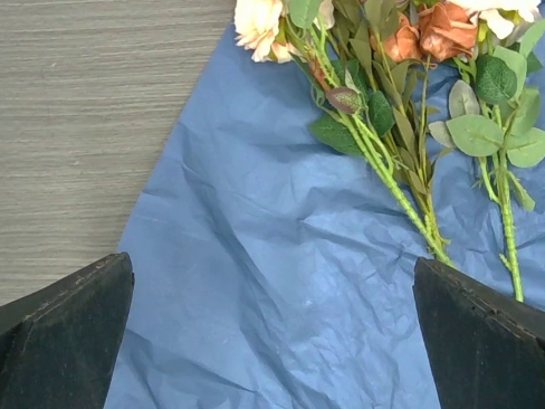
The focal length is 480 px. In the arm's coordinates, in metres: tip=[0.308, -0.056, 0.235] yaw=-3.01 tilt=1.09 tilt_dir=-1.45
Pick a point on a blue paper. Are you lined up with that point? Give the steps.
Blue paper: at (271, 379)
Where the gripper would land if lowered vertically: (266, 293)
Gap right in the picture: about 0.003 m
Gap up in the picture: about -0.059 m
Picture right, in the arm's axes = (cos(yaw), sin(yaw)) = (cos(-3.01), sin(-3.01)) = (-0.991, -0.131)
Picture up, in the arm's axes = (-sin(yaw), cos(yaw)) = (0.131, -0.991)
Move = gap right * picture right + gap up * picture up = 0.003 * (-0.991, -0.131) + (-0.059) * (0.131, -0.991) = (-0.011, 0.058) m
Goal = tip + move = (0.308, -0.056) + (-0.011, 0.058) = (0.297, 0.002) m
Length of the move = sqrt((-0.011)^2 + 0.058^2) = 0.059 m
Lined up (within 0.02 m)? 0.059 >= 0.02, so no
